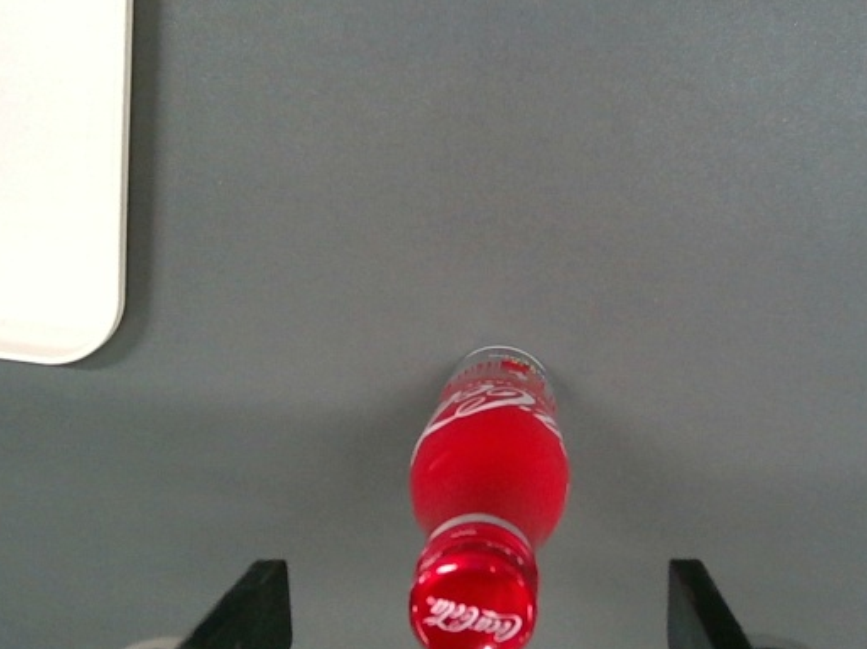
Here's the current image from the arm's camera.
> What's the along-axis gap between the gripper tips and the coke bottle in metres?
around 0.035 metres
> what correction lines the end effector up with the coke bottle? horizontal and vertical
Use metres.
right 0.003 metres, up 0.017 metres
> How far am I from the cap, measured at the fingertips in metres?
around 0.015 metres
